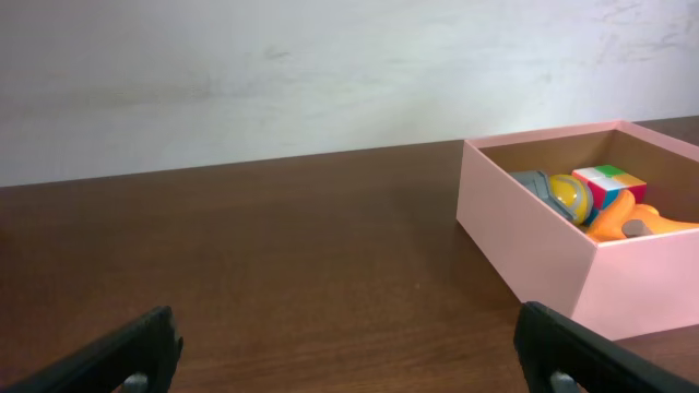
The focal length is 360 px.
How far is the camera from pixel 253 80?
1.841 feet

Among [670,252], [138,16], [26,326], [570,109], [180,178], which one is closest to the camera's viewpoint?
[670,252]

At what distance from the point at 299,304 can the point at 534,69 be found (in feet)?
1.79

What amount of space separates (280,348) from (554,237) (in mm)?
227

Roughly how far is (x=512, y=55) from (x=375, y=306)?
48.8cm

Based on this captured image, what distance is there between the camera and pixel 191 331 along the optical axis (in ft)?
1.02

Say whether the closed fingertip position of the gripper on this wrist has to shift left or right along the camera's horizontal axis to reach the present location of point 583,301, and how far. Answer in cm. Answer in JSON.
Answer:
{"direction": "right", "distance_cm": 15.9}

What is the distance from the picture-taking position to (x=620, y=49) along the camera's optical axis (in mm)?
593

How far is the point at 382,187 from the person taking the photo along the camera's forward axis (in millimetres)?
514

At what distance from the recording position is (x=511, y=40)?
1.867ft

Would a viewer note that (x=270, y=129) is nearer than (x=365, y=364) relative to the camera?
No

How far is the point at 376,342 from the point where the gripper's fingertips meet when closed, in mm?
212

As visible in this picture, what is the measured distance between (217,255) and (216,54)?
321 millimetres

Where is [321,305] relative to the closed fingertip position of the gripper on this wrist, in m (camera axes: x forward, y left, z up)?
(0.233, 0.026, -0.066)

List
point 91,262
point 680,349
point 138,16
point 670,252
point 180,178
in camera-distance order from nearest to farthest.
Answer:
point 670,252 → point 680,349 → point 91,262 → point 138,16 → point 180,178

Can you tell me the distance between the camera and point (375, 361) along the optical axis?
273mm

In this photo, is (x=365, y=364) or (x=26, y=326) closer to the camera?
(x=365, y=364)

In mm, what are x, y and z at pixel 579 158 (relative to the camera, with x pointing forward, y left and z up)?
(407, -265, 45)

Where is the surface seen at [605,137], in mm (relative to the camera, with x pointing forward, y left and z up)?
(398, -289, 69)

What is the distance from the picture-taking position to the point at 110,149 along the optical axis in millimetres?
594

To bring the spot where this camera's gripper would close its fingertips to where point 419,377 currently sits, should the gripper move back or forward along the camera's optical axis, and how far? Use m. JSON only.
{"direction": "forward", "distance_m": 0.164}

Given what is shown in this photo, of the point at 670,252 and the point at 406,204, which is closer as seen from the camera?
the point at 670,252

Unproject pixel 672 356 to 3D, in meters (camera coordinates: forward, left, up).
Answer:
(0.259, -0.237, -0.117)

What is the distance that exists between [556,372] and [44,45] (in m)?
0.71

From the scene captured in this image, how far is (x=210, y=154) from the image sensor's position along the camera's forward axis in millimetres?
615

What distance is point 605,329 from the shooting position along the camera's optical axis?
25.9 centimetres

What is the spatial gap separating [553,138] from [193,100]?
51.7cm
